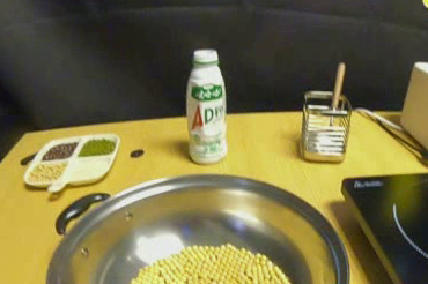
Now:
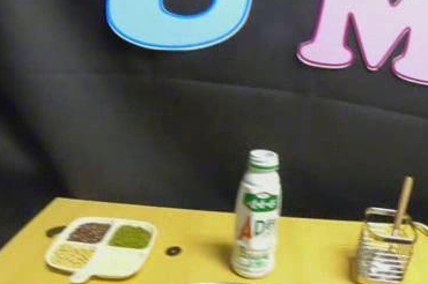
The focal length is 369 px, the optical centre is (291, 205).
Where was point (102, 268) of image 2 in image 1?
[75, 176]
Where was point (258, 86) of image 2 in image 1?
[197, 5]
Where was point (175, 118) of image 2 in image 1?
[124, 43]
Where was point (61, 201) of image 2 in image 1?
[30, 135]
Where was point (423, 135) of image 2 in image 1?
[359, 34]
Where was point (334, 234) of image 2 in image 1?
[281, 123]
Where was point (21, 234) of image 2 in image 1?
out of view
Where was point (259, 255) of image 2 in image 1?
[212, 141]
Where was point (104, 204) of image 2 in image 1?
[69, 129]
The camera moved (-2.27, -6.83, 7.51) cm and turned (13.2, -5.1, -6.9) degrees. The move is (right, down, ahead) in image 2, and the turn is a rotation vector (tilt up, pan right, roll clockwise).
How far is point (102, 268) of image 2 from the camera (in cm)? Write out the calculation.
Match in image 1: (75, 176)
Lens distortion: too large to triangulate
Depth by eye ≈ 47.7 cm
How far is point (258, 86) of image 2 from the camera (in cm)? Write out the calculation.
Match in image 1: (197, 5)
Lens distortion: too large to triangulate
Depth by eye ≈ 70.9 cm
